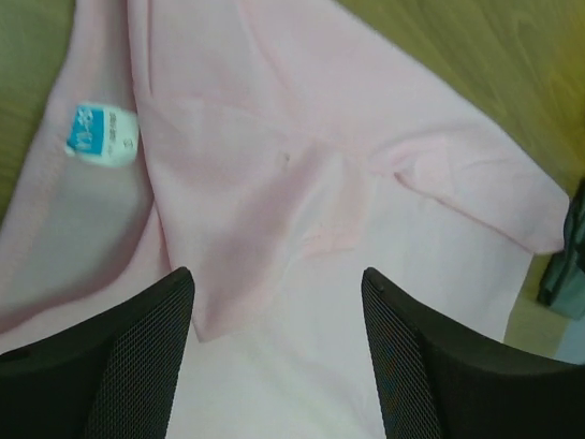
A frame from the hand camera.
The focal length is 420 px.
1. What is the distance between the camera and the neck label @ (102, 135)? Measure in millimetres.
184mm
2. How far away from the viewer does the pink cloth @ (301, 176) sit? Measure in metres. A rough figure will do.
0.27m
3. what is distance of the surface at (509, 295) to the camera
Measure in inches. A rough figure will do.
21in
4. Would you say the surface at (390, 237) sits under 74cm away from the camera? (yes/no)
yes
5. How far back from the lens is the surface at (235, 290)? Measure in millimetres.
236mm
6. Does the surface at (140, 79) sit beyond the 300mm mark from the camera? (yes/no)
no
